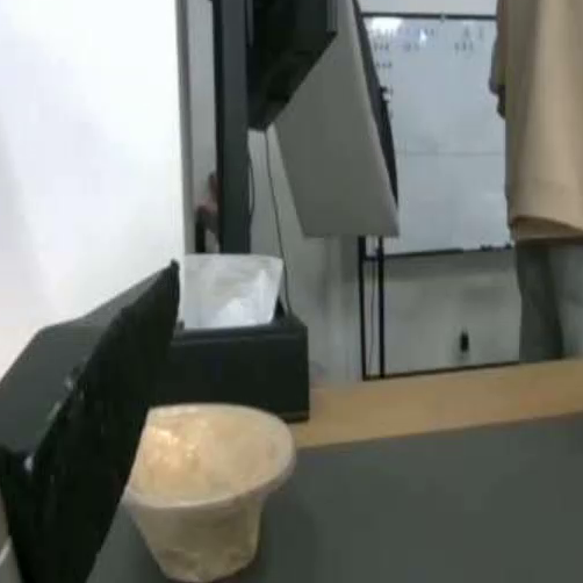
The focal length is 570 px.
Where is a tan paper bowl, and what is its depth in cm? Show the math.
Position in the image: (210, 462)
Endpoints: (178, 579), (231, 407)
Apparent size = sqrt((231 - 178)^2 + (579 - 407)^2) = 180 px
Physical size ≈ 14.7 cm
Distance = focal length * physical size / apparent size = 570 * 14.7 / 180 = 46.5 cm
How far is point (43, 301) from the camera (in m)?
0.82
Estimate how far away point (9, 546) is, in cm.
7.6
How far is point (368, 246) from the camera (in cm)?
294.3
